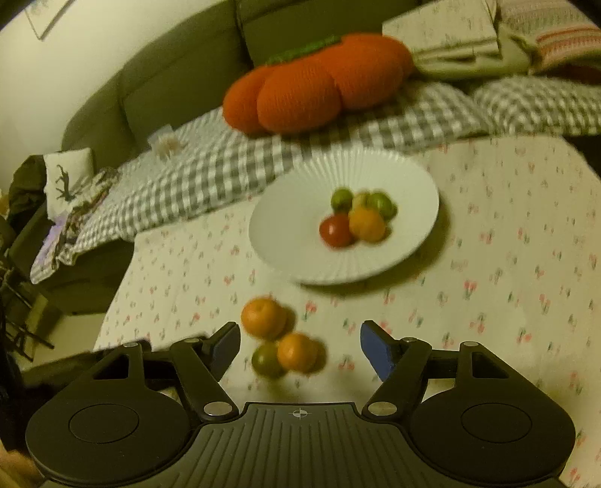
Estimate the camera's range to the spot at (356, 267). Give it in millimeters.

241 mm

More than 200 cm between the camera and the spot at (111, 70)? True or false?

False

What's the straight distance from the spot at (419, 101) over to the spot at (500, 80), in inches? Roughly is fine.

8 in

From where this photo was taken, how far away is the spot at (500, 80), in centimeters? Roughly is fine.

34 cm

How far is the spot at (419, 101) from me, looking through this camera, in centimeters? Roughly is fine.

37 cm

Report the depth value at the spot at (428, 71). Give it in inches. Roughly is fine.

16 in

